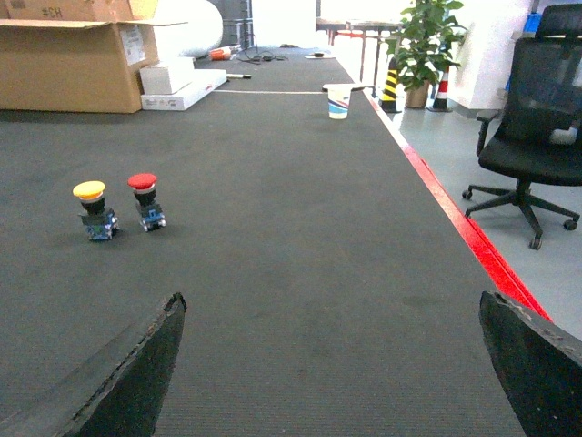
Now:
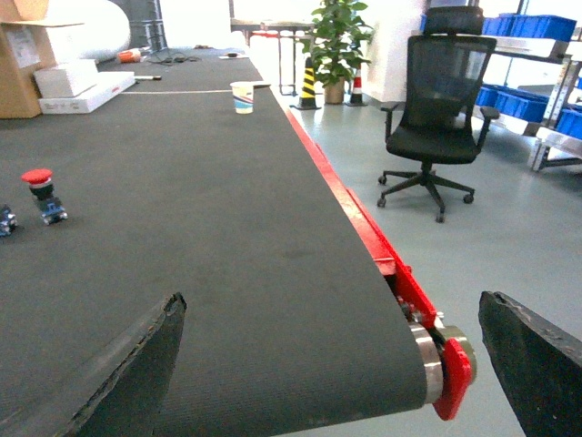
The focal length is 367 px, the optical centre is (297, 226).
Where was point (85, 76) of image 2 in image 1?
[183, 74]
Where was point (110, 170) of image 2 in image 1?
[205, 174]
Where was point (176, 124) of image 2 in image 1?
[269, 127]
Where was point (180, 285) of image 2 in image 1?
[286, 325]
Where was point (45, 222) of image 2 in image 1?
[145, 228]
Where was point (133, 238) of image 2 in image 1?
[232, 258]
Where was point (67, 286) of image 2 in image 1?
hidden
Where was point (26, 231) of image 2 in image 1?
[127, 237]
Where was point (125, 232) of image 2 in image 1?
[224, 249]
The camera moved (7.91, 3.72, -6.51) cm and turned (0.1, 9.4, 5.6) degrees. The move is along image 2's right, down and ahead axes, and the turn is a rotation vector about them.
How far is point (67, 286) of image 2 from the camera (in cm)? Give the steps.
Match in image 1: hidden, so can't triangulate
Estimated depth ≈ 43.9 cm
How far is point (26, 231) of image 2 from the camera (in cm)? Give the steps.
Match in image 1: (127, 237)
Lens distortion: small
Corrected for the turn = (127, 237) rotated by (-0.1, -9.4, -5.6) degrees = (49, 260)
Parallax in y = 260 - 231 = 29 px
Pixels from centre = 260 - 226 = 34 px
Depth = (focal length * move down - pixels from centre * move ahead) / parallax = (367 * 3.72 - 34 * (-6.51)) / 29 = (1365.24 - (-221.34)) / 29 = 1586.58 / 29 = 54.7 cm
